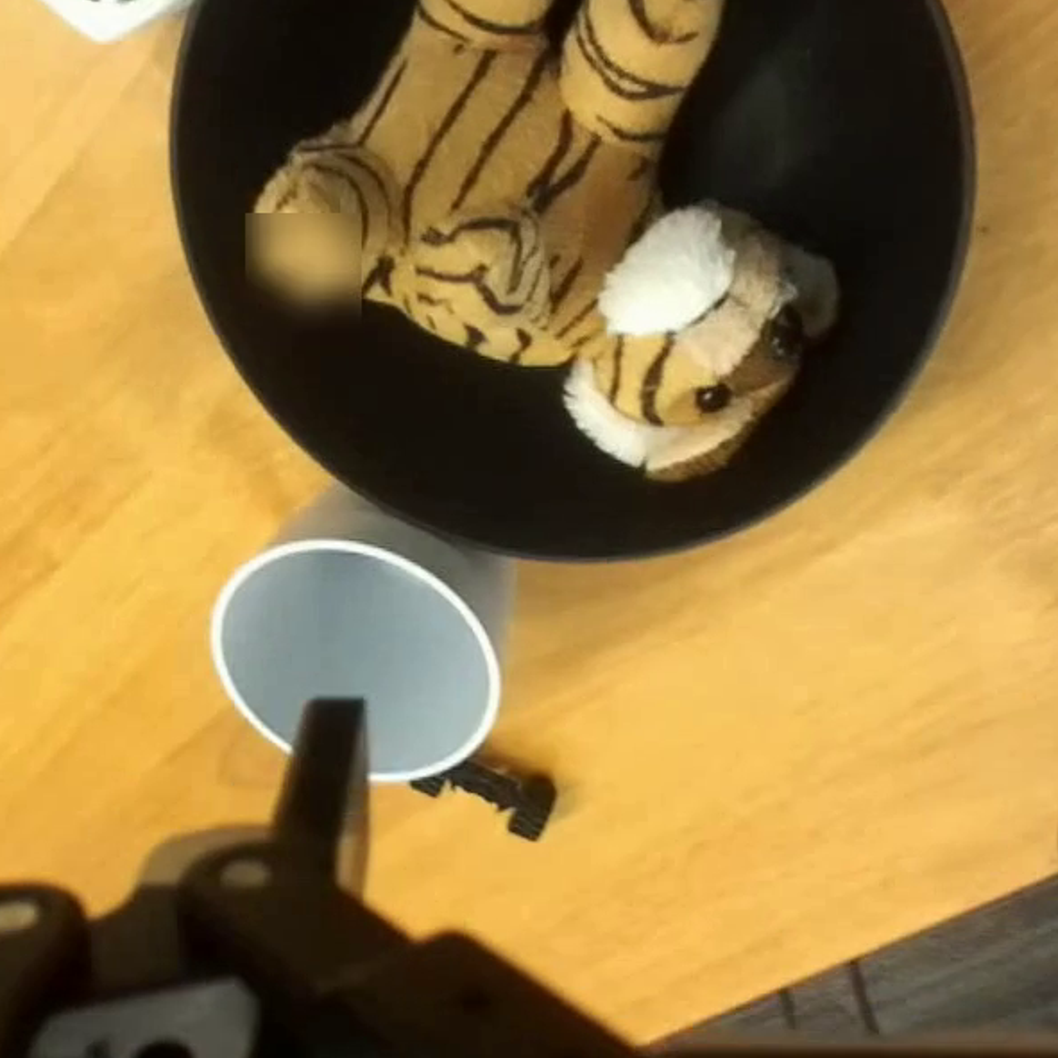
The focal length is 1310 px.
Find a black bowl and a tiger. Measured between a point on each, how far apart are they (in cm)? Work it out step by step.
Black bowl: at (826, 122), depth ≈ 30.6 cm
Tiger: at (459, 208), depth ≈ 28.4 cm
Gap in the image plane ≈ 8.9 cm
Depth gap = 30.6 - 28.4 = 2.2 cm
Total distance = sqrt(gap in the image plane^2 + depth gap^2) = sqrt(8.9^2 + 2.2^2) = 9.2 cm
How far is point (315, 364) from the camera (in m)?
0.33
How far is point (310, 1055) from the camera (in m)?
0.10
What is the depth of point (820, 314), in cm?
31.3
